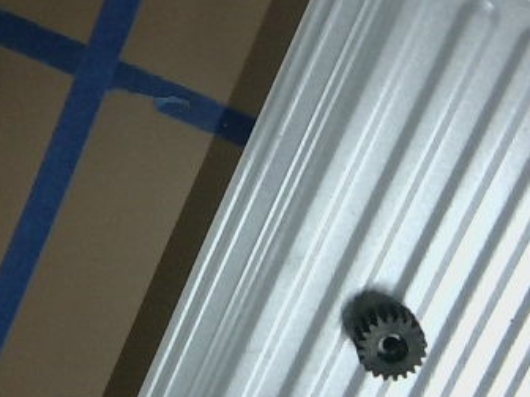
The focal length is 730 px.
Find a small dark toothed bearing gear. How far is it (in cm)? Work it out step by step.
Location: (388, 337)
Edges: (376, 304), (401, 375)
Size in the image = √((401 - 376)² + (375 - 304)²) = 75 px
Real size ≈ 2.2 cm
Distance = focal length × real size / size in the image = 730 × 2.2 / 75 = 21.4 cm
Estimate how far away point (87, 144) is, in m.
0.22
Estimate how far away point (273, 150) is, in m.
0.22
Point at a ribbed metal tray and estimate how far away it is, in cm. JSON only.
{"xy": [503, 137], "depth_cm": 22.4}
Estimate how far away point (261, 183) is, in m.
0.22
